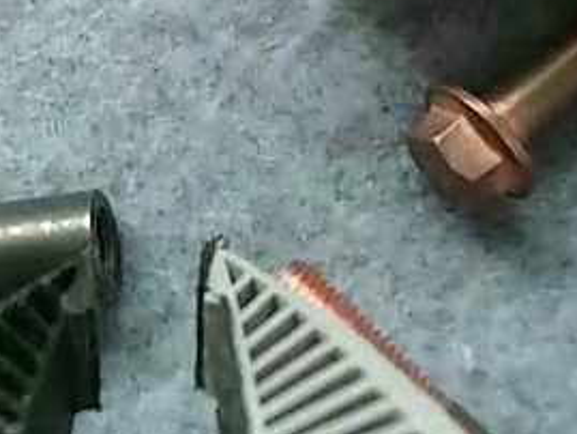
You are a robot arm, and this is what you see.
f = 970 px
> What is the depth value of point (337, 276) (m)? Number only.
0.152
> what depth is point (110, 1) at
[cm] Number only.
16.3
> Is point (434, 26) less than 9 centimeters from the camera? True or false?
False.
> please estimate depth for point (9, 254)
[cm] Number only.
14.0
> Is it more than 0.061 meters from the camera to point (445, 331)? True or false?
True.
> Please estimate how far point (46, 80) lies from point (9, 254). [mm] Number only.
36
